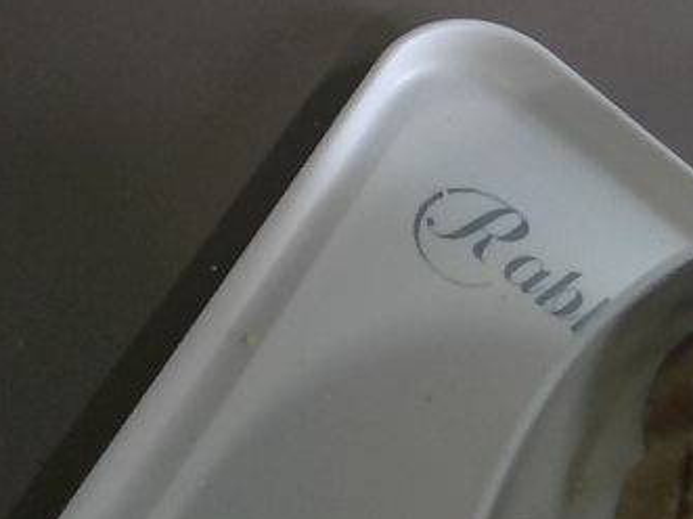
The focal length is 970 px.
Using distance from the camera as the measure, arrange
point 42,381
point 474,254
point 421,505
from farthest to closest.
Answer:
1. point 474,254
2. point 421,505
3. point 42,381

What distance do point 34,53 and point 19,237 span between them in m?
0.041

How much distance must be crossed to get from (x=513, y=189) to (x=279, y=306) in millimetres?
70

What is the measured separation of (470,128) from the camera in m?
0.240

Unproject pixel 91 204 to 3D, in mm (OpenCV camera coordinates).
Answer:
(-53, -11, 201)

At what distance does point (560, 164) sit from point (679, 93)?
0.053m

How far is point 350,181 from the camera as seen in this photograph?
0.222m

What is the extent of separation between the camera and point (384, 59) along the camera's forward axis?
22.1 cm

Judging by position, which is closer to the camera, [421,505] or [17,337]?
[17,337]

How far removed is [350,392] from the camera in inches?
8.27

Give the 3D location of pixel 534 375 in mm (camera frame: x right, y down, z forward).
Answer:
(44, 27, 230)

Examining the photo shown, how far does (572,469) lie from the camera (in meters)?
0.177

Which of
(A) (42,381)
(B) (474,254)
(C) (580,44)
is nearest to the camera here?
(A) (42,381)

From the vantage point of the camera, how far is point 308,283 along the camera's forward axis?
0.698 ft

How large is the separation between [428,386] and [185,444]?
0.057m

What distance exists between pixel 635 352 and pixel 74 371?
0.352 feet

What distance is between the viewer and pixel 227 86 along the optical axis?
220 millimetres

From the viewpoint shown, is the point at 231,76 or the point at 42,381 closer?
the point at 42,381

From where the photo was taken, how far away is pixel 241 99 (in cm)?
22.0

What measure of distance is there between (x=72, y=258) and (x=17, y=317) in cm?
1.6

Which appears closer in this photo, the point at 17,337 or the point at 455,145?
the point at 17,337

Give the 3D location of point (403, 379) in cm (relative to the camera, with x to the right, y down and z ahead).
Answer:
(1.3, 2.7, 21.6)

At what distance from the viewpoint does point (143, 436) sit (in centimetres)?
18.4
